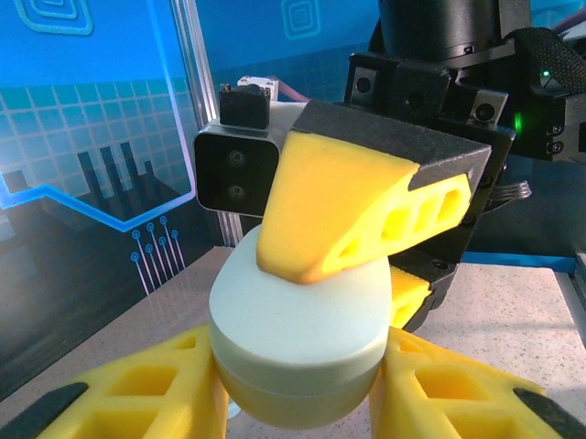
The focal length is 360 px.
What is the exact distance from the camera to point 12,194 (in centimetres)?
49.7

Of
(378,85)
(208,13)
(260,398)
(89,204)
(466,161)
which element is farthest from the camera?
(208,13)

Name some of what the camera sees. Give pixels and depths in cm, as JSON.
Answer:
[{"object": "pale mint charging case", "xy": [297, 338], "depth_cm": 6.5}]

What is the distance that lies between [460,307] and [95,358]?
56.1cm

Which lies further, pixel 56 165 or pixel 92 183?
pixel 92 183

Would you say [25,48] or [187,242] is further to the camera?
[187,242]

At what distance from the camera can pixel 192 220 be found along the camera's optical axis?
82.6 cm

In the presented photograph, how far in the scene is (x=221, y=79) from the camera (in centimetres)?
79.9

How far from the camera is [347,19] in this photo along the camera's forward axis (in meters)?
0.648

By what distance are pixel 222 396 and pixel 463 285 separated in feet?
1.939

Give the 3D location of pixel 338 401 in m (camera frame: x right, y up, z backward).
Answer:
(0.009, -0.036, -0.069)

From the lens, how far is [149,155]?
0.711 m

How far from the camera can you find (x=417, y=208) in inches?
3.46

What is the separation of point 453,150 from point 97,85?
67.6cm

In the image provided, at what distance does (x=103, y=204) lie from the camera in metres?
0.625

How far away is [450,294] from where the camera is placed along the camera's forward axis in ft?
1.855

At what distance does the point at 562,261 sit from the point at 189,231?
74.4cm

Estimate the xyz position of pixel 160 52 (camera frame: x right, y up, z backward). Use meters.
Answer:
(-0.271, 0.341, -0.725)
